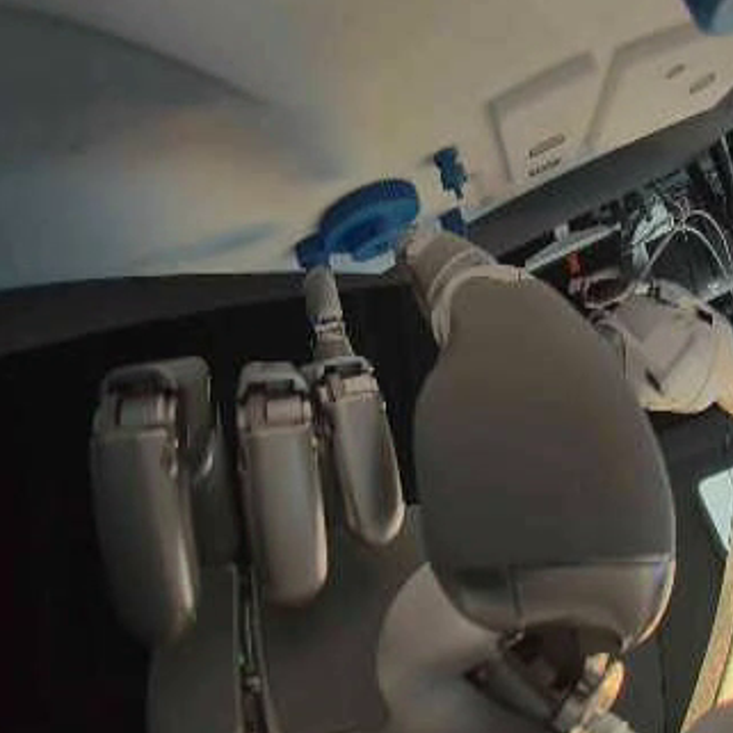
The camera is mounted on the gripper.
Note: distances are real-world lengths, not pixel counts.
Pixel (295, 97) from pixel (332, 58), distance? 1.6 cm
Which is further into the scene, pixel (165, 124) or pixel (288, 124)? pixel (288, 124)
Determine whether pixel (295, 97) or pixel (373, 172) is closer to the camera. pixel (295, 97)
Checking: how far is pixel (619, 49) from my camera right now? 7.3 cm
